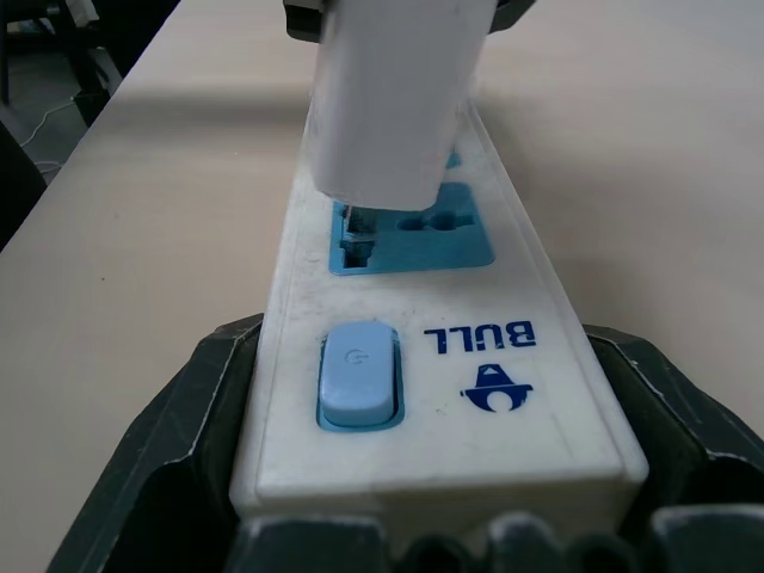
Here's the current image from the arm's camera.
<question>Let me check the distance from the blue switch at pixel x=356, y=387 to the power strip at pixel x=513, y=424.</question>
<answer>Around 2.2 cm.</answer>
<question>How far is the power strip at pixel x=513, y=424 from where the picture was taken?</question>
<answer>Roughly 6.5 cm from the viewpoint.</answer>
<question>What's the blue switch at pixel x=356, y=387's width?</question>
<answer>Looks like 1.1 cm.</answer>
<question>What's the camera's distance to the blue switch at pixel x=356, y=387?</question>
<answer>Maybe 6.7 cm.</answer>
